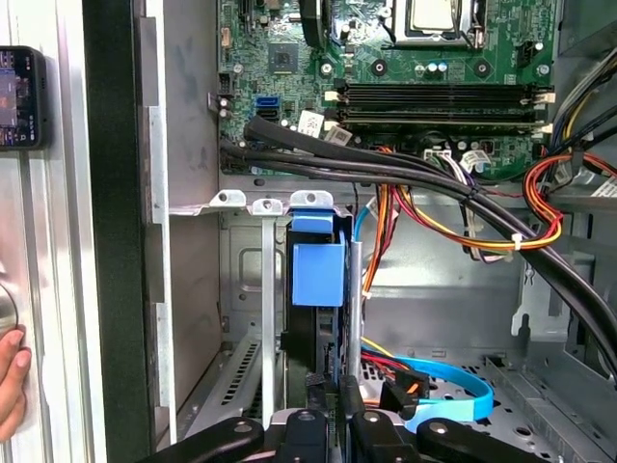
Along the camera's viewing axis, the spot at column 308, row 155 is 22.4 cm out.
The green motherboard @ column 387, row 58 appears at a camera distance of 27.8 cm.
Of the disk @ column 316, row 288 and the spot at column 413, row 339, the one in front from the camera's view is the disk @ column 316, row 288.
Of the spot at column 197, row 245 and the spot at column 66, row 270, the shallower in depth is the spot at column 197, row 245.
